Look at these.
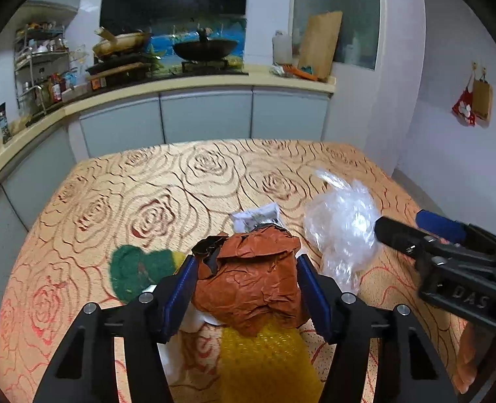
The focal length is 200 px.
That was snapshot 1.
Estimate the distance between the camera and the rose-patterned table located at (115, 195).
~0.245 metres
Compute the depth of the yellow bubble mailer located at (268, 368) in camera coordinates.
~0.095 metres
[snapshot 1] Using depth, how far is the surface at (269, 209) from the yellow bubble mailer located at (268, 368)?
~0.139 metres
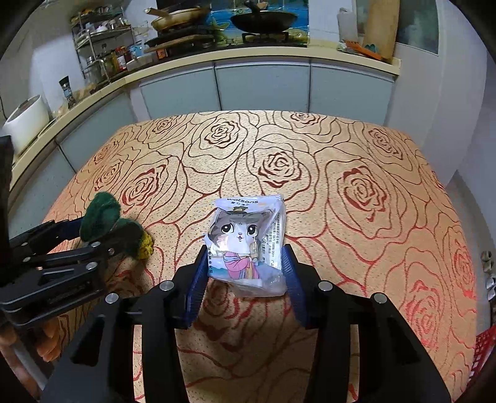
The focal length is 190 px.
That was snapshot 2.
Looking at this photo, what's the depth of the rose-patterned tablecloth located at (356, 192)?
~0.176 metres
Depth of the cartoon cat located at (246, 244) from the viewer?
~0.106 metres
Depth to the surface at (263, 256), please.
~0.108 metres
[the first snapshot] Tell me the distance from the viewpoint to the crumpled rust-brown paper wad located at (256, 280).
~0.109 metres
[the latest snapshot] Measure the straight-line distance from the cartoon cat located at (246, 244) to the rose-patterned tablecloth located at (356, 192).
~0.139 metres
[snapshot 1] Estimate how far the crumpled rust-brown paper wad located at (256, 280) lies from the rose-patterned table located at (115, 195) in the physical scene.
~0.244 metres
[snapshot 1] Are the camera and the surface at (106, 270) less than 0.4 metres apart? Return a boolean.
true
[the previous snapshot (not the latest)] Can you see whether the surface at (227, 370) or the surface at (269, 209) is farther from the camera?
the surface at (269, 209)
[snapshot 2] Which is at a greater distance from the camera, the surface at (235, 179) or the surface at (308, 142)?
the surface at (308, 142)
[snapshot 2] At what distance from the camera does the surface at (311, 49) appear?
~0.493 metres
